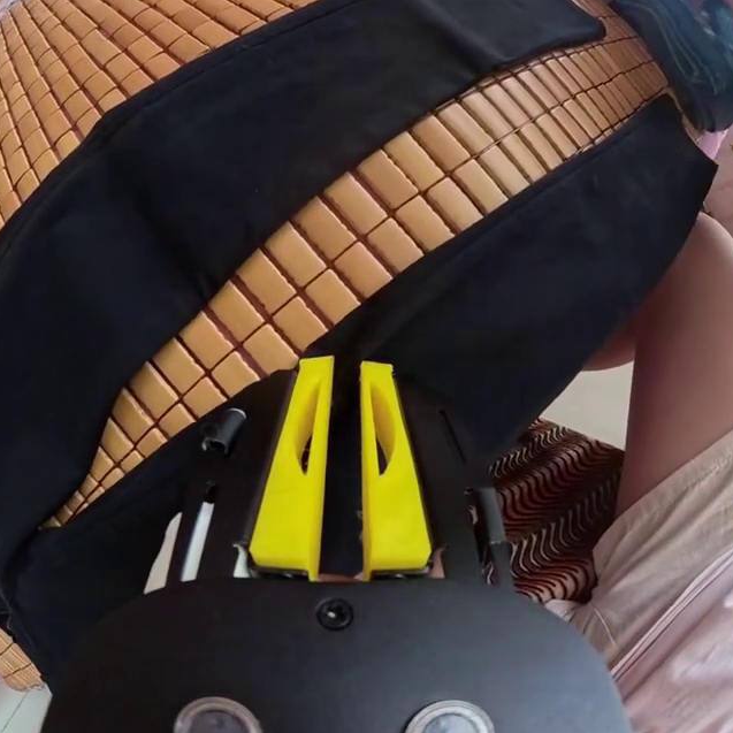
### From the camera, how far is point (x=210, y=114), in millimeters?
167 millimeters

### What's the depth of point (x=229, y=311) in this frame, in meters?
0.194 meters

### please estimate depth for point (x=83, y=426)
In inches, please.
7.1 inches

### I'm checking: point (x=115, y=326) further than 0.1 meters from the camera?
yes

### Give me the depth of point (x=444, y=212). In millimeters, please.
203 millimeters

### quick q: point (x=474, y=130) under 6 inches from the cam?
no

